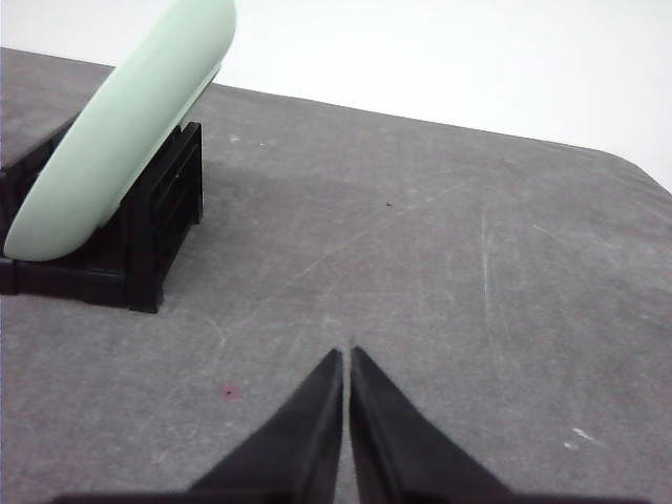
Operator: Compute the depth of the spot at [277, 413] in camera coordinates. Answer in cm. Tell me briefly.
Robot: The spot at [277, 413] lies at roughly 8.8cm from the camera.
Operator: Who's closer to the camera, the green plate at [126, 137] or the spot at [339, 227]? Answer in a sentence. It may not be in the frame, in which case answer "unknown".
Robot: Comparing how far the green plate at [126, 137] and the spot at [339, 227] are from the camera, the nearer is the green plate at [126, 137].
